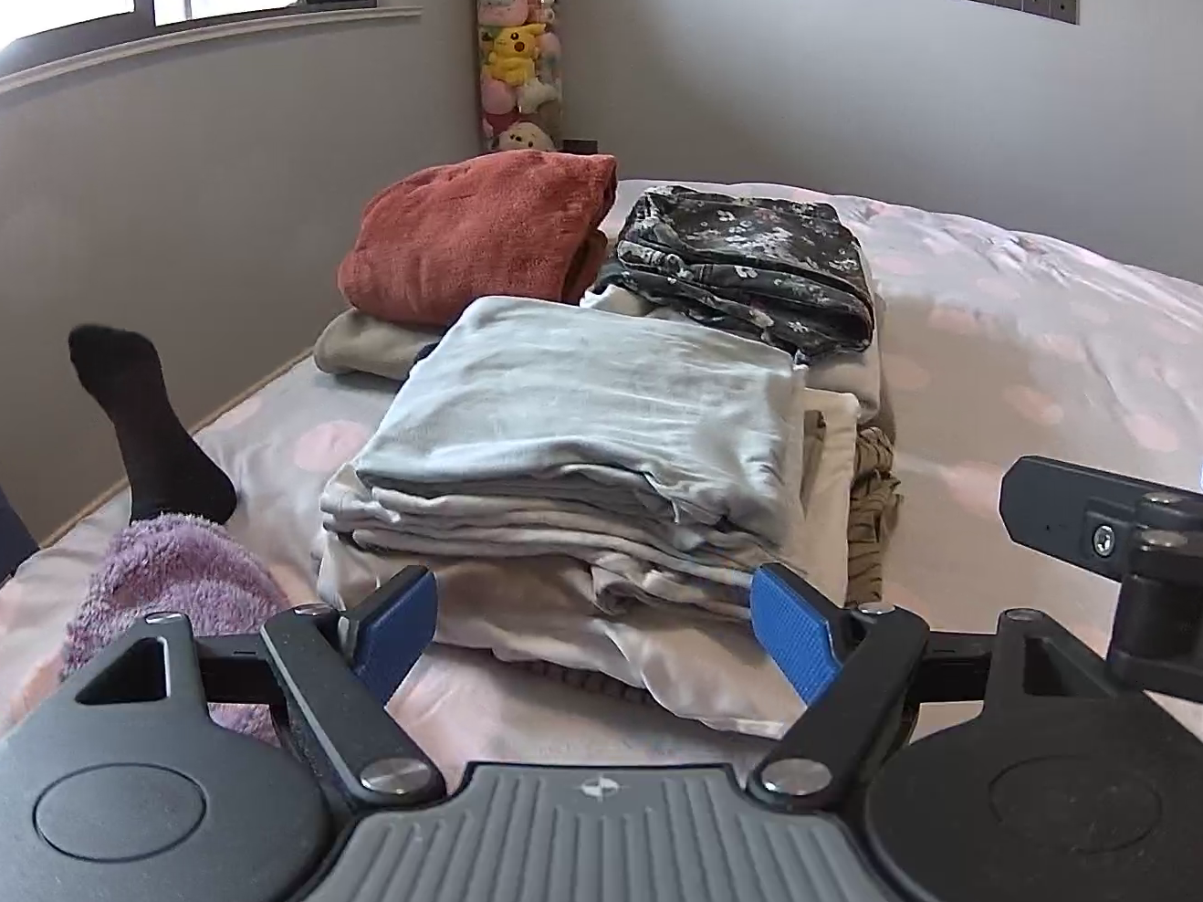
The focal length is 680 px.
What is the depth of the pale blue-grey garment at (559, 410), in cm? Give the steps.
Actual size ≈ 25.0 cm
Edge pixels: (402, 387), (799, 446)
Size in pixels = √((799 − 402)² + (446 − 387)²) = 401 px
Distance from the camera = focal length × actual size ÷ size in pixels = 680 × 25.0 ÷ 401 = 42.4 cm
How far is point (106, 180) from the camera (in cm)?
104.2
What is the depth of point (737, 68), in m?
1.880
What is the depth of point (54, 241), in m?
0.969
